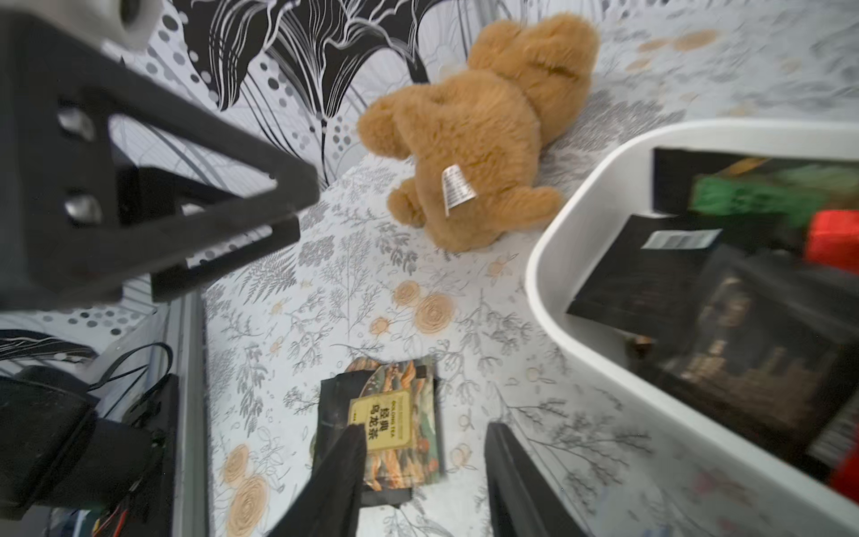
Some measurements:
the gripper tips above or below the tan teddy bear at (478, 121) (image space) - below
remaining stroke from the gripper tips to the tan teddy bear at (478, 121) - 0.170 m
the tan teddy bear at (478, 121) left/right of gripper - right
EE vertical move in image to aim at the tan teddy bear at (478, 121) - up
